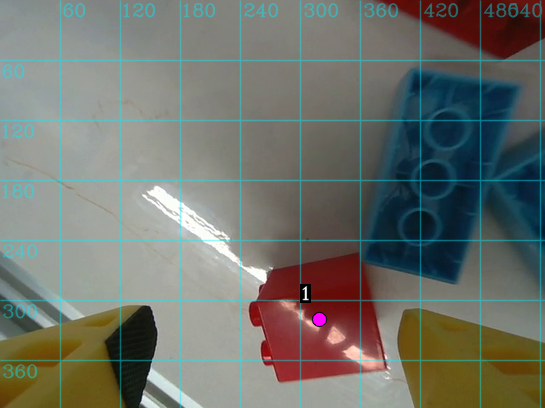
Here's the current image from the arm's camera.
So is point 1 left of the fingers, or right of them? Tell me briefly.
Right, that's it.

